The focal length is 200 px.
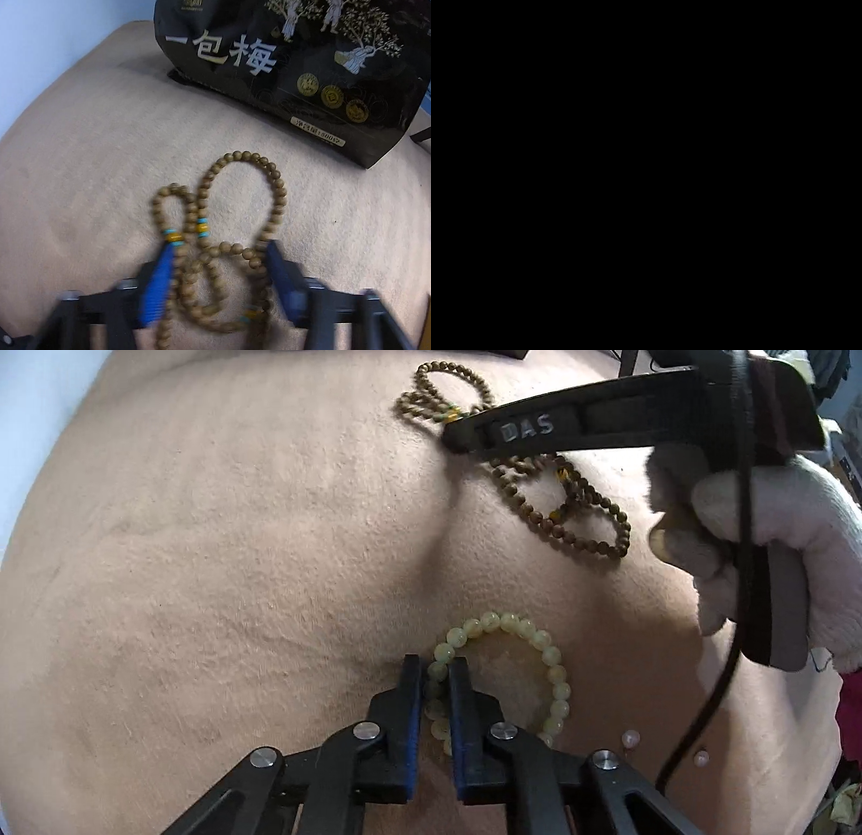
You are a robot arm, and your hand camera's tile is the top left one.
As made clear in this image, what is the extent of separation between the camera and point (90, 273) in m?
0.098

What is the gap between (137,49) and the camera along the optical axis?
0.840 ft

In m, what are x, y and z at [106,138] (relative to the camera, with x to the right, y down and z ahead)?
(-0.094, -0.033, 0.156)

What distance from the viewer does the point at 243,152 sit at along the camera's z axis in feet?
0.455

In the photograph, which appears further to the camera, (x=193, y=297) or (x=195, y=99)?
(x=195, y=99)

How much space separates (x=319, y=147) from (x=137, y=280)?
5.72 inches

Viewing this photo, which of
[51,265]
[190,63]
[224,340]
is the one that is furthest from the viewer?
[190,63]

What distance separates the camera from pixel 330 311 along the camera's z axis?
2.02 inches

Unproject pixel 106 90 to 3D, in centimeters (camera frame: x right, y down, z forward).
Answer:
(-12.5, -10.0, 19.8)

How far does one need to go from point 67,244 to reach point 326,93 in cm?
19.7

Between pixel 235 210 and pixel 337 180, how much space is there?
2.95 inches

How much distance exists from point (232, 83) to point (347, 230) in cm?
13.1

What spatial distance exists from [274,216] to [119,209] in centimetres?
9.7

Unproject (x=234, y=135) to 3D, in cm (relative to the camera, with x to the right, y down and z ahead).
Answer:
(1.4, -2.9, 14.7)

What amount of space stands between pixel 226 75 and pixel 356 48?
9.6 centimetres

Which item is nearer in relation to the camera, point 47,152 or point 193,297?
point 193,297

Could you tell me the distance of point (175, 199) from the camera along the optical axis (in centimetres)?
12.2

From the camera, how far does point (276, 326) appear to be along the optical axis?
80 mm

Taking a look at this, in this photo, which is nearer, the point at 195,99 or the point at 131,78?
the point at 195,99

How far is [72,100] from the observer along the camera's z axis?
20.1 centimetres

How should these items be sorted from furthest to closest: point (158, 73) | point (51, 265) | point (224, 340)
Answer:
point (158, 73)
point (51, 265)
point (224, 340)

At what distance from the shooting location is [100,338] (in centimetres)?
7.6

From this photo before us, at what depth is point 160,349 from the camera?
0.075 metres
